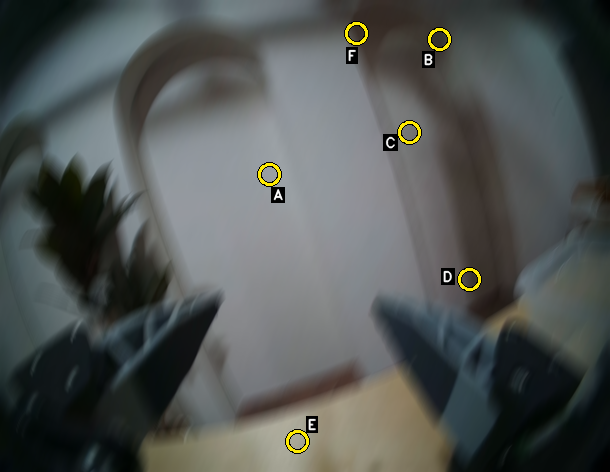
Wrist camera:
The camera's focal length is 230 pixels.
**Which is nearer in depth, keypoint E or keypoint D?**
keypoint E

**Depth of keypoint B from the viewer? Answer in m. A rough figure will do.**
1.4

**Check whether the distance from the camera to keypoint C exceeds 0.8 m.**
Yes.

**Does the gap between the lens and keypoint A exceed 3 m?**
No.

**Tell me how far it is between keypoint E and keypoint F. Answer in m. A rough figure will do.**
2.0

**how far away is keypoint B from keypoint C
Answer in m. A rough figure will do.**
0.8

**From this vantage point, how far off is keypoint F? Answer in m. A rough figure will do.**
1.3

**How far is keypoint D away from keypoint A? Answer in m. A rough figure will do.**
1.6

